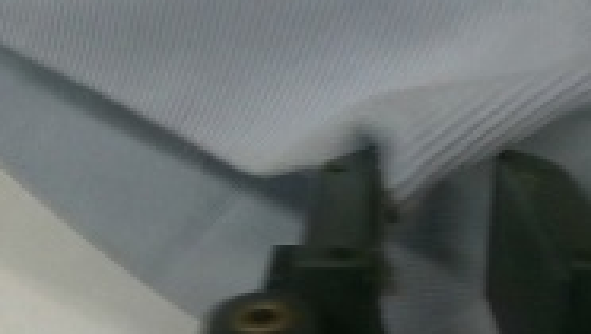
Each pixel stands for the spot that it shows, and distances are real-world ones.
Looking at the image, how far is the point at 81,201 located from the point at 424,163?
106mm

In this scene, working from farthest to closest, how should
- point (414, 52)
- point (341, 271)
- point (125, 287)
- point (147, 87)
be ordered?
point (125, 287) > point (147, 87) > point (414, 52) > point (341, 271)

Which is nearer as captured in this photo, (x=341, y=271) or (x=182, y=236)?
(x=341, y=271)

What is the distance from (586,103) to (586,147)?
1.7 centimetres

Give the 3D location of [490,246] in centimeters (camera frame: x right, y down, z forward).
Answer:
(3.0, 1.2, 10.4)

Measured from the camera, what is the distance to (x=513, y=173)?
93 mm

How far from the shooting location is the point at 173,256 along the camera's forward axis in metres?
0.170

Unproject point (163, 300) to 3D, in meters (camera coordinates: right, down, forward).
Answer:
(-0.034, 0.035, 0.185)

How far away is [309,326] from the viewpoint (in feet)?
0.230

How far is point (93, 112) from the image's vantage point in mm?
170

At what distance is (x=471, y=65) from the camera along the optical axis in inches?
4.47

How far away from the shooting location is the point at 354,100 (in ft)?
0.405

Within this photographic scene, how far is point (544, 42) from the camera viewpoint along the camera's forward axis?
0.348 ft

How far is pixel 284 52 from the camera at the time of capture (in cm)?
13.4

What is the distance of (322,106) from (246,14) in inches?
0.91

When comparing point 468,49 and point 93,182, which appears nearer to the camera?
point 468,49

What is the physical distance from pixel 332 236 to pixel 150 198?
96mm

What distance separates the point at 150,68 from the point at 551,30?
8.0 centimetres

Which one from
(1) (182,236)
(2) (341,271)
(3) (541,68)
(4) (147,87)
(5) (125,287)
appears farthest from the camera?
(5) (125,287)

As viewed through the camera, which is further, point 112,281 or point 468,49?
point 112,281

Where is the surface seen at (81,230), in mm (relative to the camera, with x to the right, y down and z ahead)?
(-53, 16, 178)

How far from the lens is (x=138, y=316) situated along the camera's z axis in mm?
184

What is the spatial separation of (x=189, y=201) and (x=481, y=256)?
7.2cm
